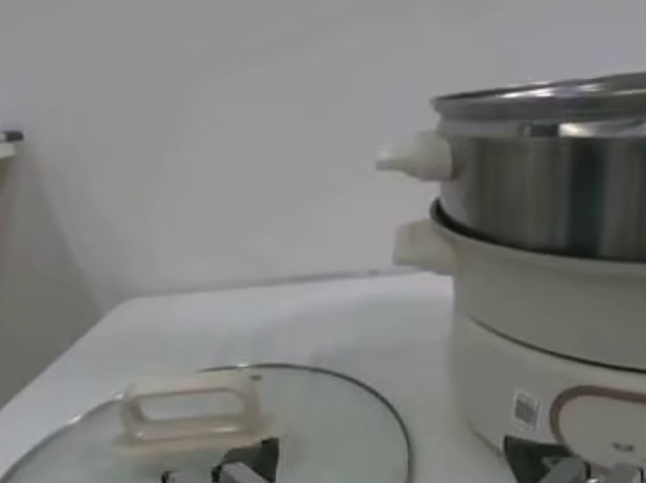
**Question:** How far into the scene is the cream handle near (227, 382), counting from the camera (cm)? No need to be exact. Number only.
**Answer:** 36

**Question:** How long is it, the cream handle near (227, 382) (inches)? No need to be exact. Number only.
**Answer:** 4

